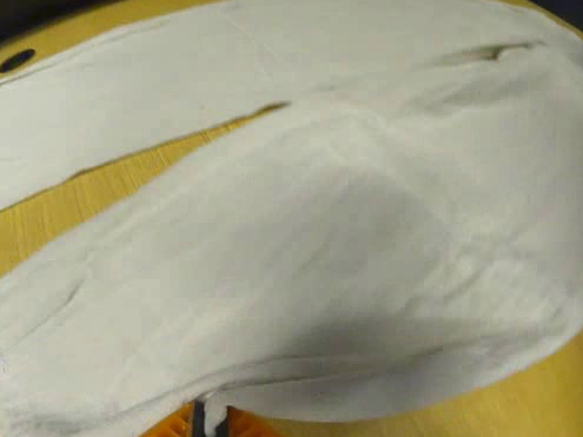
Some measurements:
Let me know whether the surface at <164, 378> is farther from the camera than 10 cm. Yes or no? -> Yes
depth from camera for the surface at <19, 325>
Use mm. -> The depth is 150 mm.
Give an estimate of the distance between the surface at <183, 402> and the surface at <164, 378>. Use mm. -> Roughly 16 mm.
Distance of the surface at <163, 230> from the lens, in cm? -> About 19.1 cm.
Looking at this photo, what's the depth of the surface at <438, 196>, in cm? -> Close to 21.6 cm.
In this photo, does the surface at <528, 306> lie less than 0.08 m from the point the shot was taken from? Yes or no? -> No
